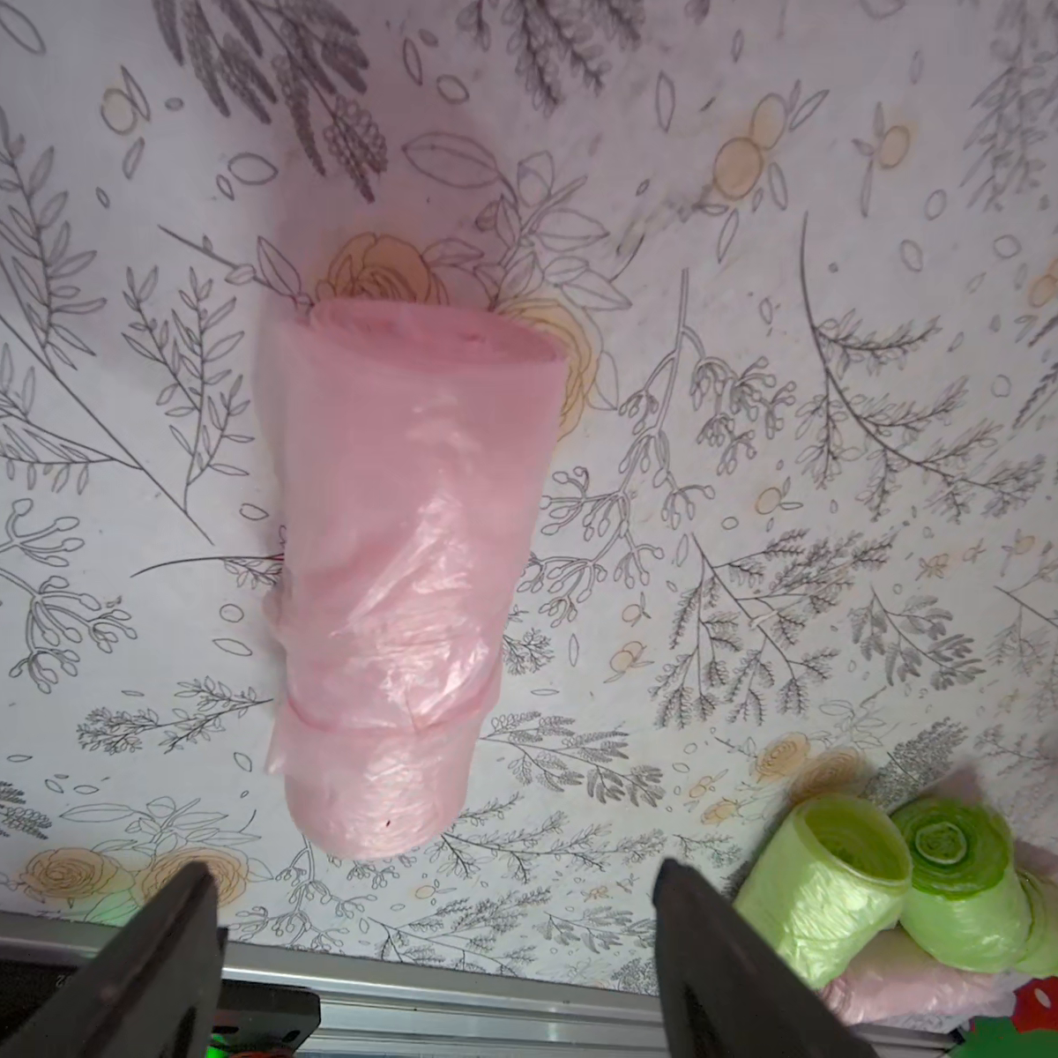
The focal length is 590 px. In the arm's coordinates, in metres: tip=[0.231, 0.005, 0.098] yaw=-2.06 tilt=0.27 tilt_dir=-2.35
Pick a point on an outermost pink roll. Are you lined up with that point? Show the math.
Outermost pink roll: pixel (411, 398)
Where the gripper would land: (395, 685)
Offset right in the picture ≈ 0.006 m
Offset up in the picture ≈ 0.061 m
Picture right, in the arm's axes = (cos(yaw), sin(yaw)) = (cos(-2.06), sin(-2.06)) = (-0.470, -0.883)
Picture up, in the arm's axes = (-sin(yaw), cos(yaw)) = (0.883, -0.470)
Move = offset right × picture right + offset up × picture up = 0.006 × (-0.470, -0.883) + 0.061 × (0.883, -0.470) = (0.051, -0.034) m
Goal = tip + move = (0.231, 0.005) + (0.051, -0.034) = (0.282, -0.029) m
Length of the move = √(0.051² + (-0.034)²) = 0.061 m
Lined up (within 0.02 m)? 0.061 ≥ 0.02, so no
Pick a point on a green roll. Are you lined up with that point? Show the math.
Green roll: pixel (823, 894)
Where the gripper would land: (395, 685)
Offset right in the picture ≈ 0.191 m
Offset up in the picture ≈ -0.175 m
Picture right, in the arm's axes = (cos(yaw), sin(yaw)) = (cos(-2.06), sin(-2.06)) = (-0.470, -0.883)
Picture up, in the arm's axes = (-sin(yaw), cos(yaw)) = (0.883, -0.470)
Move = offset right × picture right + offset up × picture up = 0.191 × (-0.470, -0.883) + (-0.175) × (0.883, -0.470) = (-0.244, -0.086) m
Goal = tip + move = (0.231, 0.005) + (-0.244, -0.086) = (-0.013, -0.081) m
Length of the move = √((-0.244)² + (-0.086)²) = 0.259 m
Lined up (within 0.02 m)? 0.259 ≥ 0.02, so no
